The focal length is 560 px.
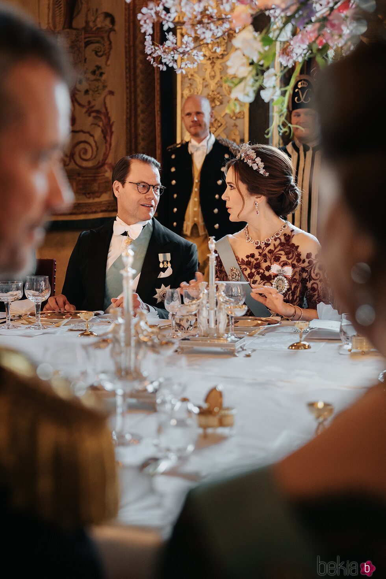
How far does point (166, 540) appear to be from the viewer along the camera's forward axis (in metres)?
0.70

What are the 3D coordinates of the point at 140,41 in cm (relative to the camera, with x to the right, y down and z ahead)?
(-52, -245, 553)

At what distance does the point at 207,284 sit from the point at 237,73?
100 cm

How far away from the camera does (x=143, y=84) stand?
221 inches

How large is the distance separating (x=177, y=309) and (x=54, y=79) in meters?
1.40

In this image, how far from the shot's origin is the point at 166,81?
17.8 feet

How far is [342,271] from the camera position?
682mm

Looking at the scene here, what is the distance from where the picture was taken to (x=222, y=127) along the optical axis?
5.35 m

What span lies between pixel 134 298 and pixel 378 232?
5.71ft

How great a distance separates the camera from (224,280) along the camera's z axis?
3.06 meters

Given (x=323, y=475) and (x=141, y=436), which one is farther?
(x=141, y=436)

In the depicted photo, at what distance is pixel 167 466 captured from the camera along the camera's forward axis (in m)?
0.86

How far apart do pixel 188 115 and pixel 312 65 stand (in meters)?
1.11

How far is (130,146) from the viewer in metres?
5.69

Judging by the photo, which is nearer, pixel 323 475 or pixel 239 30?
pixel 323 475

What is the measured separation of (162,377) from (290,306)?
1556 millimetres

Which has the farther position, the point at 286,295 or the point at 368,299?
the point at 286,295

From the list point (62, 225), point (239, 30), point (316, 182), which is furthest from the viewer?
point (62, 225)

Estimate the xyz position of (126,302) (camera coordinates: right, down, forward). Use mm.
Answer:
(-144, 28, 1203)

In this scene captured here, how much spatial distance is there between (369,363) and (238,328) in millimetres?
705

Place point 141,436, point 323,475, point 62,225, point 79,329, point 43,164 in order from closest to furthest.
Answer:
point 323,475, point 43,164, point 141,436, point 79,329, point 62,225

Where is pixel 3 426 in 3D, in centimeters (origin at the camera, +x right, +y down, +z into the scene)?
(-23, 17, 68)

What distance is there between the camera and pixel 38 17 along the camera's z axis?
5.88 metres
